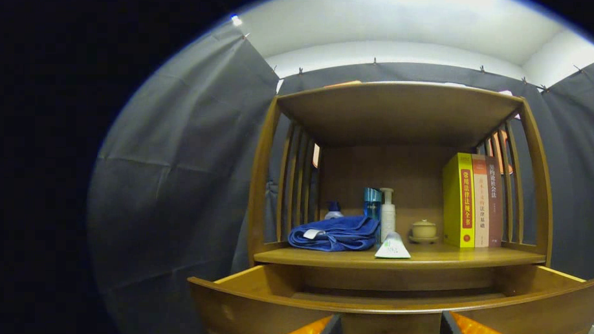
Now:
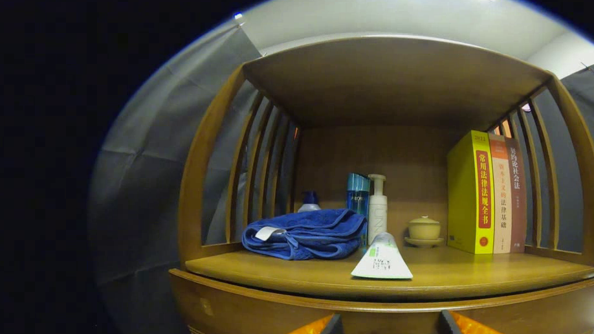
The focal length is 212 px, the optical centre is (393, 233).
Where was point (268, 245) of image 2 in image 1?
[313, 242]
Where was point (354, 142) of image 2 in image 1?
[367, 160]
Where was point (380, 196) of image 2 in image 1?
[390, 205]
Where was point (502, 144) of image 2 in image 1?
[482, 162]
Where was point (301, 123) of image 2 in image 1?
[323, 144]
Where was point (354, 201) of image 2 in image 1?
[369, 209]
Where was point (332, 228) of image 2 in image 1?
[358, 229]
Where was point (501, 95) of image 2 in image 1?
[482, 120]
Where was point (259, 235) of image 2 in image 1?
[306, 235]
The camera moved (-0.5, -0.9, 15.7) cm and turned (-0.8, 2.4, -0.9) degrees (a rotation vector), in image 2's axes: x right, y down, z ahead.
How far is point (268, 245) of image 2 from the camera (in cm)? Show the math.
Match in image 1: (313, 242)
Lens distortion: too large to triangulate
Estimated depth: about 29.5 cm
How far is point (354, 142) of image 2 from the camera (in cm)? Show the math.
Match in image 1: (367, 160)
Lens distortion: too large to triangulate
Estimated depth: about 56.4 cm
